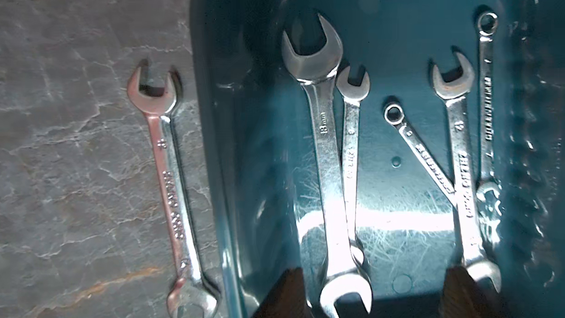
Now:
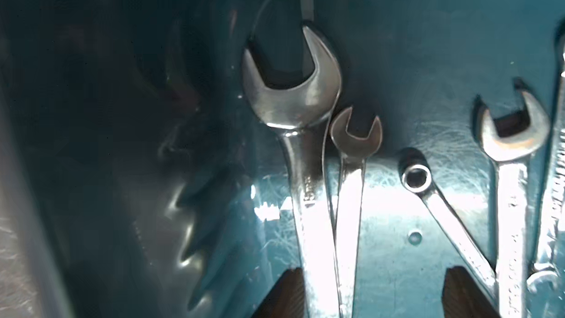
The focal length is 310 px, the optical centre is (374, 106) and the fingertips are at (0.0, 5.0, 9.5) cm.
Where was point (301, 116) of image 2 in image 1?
[317, 72]
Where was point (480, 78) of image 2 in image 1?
[429, 47]
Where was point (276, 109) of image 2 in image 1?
[302, 68]
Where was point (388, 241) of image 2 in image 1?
[378, 165]
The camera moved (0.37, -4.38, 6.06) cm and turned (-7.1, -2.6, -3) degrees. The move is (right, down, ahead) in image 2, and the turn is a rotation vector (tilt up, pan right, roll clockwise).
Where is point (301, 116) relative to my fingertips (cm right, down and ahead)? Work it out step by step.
Match in image 1: (317, 72)
Lens distortion: small
With the camera's turn undone = (317, 72) rotated by (7.1, 2.6, 3) degrees = (333, 30)
Disparity in y = 30 - 116 = -86 px
Pixels from centre = 30 - 106 = -76 px
Depth = (focal length * move down - pixels from centre * move ahead) / disparity = (310 * (-4.38) - (-76) * 6.06) / (-86) = (-1357.8 - (-460.56)) / (-86) = -897.24 / (-86) = 10.4 cm
Right of the camera = (x - centre x) * depth / focal length = (301 - 374) * 10.4 / 310 = -2.4 cm
Down from the camera = (y - centre y) * depth / focal length = (116 - 106) * 10.4 / 310 = 0.3 cm
Offset = (right, down, depth) - fingertips = (-2.4, 0.3, 10.4) - (0.0, 5.0, 9.5) = (-2.4, -4.7, 0.9) cm
If I closed now, would that point be between the fingertips? no
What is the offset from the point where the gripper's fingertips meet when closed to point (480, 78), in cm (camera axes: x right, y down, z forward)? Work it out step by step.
Match in image 1: (429, 47)
Lens distortion: small
With the camera's turn undone = (429, 47) rotated by (7.1, 2.6, 3) degrees = (450, 9)
Disparity in y = 9 - 78 = -69 px
Pixels from centre = 9 - 106 = -97 px
Depth = (focal length * move down - pixels from centre * move ahead) / disparity = (310 * (-4.38) - (-97) * 6.06) / (-69) = (-1357.8 - (-587.82)) / (-69) = -769.98 / (-69) = 11.2 cm
Right of the camera = (x - centre x) * depth / focal length = (480 - 374) * 11.2 / 310 = 3.8 cm
Down from the camera = (y - centre y) * depth / focal length = (78 - 106) * 11.2 / 310 = -1.0 cm
Offset = (right, down, depth) - fingertips = (3.8, -1.0, 11.2) - (0.0, 5.0, 9.5) = (3.8, -6.0, 1.7) cm
If I closed now, would that point be between the fingertips? no
